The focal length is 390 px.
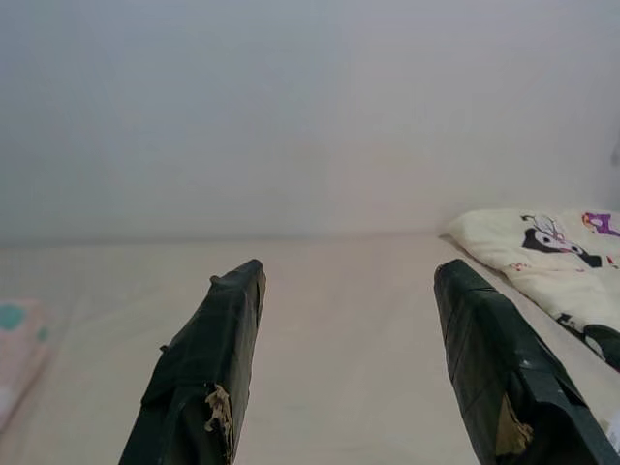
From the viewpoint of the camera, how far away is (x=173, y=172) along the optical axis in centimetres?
87.5

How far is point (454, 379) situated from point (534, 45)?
1073 mm

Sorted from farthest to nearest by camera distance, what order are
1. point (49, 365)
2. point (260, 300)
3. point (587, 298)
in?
point (587, 298) > point (49, 365) > point (260, 300)

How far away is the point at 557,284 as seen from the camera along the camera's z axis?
2.683ft

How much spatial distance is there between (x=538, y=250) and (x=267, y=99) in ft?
2.410

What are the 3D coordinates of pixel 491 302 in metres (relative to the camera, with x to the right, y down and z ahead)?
(0.037, 0.015, 0.079)

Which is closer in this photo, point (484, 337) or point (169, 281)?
point (484, 337)

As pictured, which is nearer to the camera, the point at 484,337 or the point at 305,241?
the point at 484,337

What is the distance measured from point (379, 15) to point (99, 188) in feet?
2.352

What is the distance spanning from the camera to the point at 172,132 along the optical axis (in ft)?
2.769

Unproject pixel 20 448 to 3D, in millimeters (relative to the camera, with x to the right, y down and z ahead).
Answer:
(-360, 273, 479)

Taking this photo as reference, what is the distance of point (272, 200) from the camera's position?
37.23 inches

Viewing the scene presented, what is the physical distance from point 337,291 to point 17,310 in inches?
21.22

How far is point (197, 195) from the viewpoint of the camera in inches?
35.66

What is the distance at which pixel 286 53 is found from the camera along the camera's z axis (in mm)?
825

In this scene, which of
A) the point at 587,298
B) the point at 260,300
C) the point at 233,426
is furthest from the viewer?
the point at 587,298

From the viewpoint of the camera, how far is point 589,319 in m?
0.724

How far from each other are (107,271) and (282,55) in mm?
589

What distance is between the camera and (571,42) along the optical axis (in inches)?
36.72

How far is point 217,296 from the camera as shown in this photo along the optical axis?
0.267 ft

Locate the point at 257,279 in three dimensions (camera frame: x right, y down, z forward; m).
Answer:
(-0.014, 0.013, 0.097)

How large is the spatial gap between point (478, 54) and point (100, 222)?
955 millimetres

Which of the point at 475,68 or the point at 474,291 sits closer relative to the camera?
the point at 474,291
